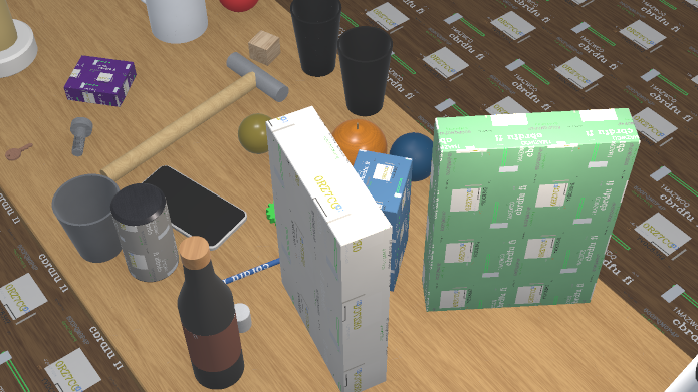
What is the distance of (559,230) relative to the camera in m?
1.09

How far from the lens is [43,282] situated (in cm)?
202.8

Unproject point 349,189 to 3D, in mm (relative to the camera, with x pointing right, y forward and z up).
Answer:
(0, 950, 6)

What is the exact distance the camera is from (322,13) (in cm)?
145.7

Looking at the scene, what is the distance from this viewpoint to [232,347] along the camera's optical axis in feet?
3.56

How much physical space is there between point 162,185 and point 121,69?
23.2cm

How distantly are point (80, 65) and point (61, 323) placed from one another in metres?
0.70

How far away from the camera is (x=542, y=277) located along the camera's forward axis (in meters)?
1.16

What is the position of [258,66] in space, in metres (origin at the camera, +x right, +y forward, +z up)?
(-0.138, 1.496, 0.198)

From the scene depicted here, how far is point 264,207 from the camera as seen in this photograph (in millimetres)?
1312

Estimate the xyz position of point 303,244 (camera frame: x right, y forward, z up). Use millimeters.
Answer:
(-48, 1044, -51)

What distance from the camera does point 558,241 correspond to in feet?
3.64

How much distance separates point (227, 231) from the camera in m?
1.27

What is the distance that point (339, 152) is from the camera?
0.98m

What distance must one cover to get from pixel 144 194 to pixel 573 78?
1.51 meters
